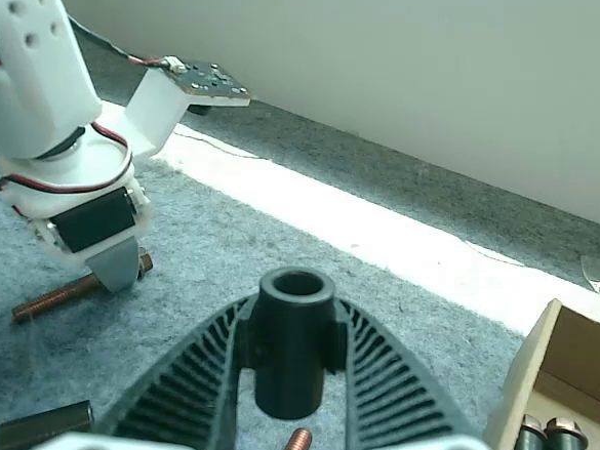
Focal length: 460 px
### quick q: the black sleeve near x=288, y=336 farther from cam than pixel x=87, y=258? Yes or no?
no

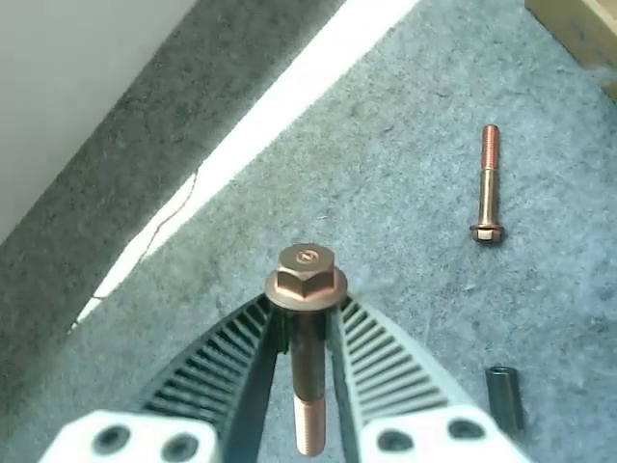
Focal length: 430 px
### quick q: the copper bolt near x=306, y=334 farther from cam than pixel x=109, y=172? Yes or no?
no

